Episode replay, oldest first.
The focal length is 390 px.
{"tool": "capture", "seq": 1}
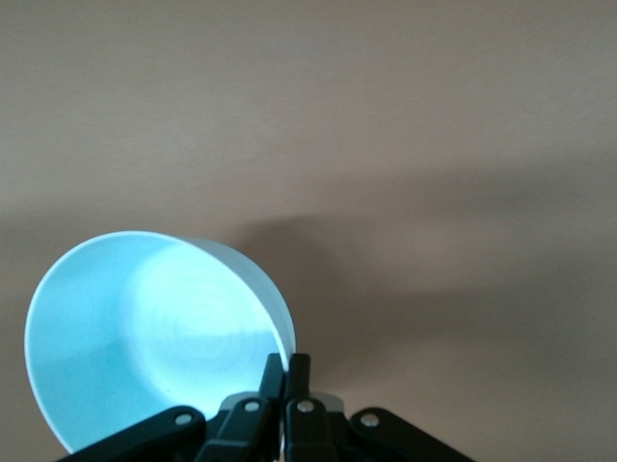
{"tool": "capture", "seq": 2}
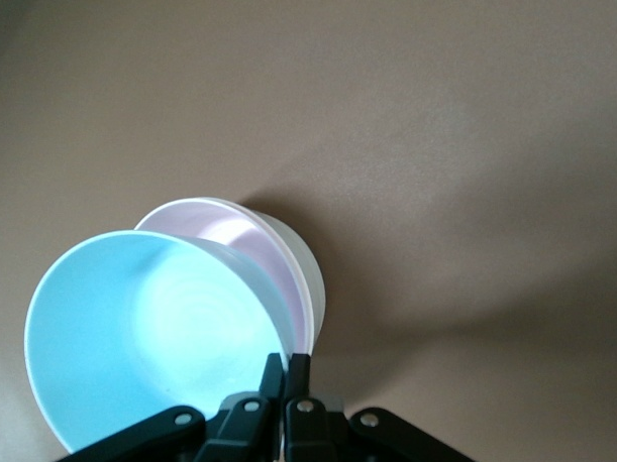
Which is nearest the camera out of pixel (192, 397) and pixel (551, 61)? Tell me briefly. I'd say pixel (551, 61).
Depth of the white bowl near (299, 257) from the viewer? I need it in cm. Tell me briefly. Maybe 21.0 cm.
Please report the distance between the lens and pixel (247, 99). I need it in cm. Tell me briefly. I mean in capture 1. 23.4 cm, roughly.
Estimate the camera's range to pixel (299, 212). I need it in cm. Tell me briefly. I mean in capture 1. Approximately 24.1 cm.
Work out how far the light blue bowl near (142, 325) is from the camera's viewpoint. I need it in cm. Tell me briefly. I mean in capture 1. Around 19.7 cm.
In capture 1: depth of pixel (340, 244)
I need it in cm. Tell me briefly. 24.1 cm.
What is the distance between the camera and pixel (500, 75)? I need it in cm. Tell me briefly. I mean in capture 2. It's roughly 18.0 cm from the lens.
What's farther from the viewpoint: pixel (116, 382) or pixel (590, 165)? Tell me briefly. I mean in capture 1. The farther one is pixel (590, 165).
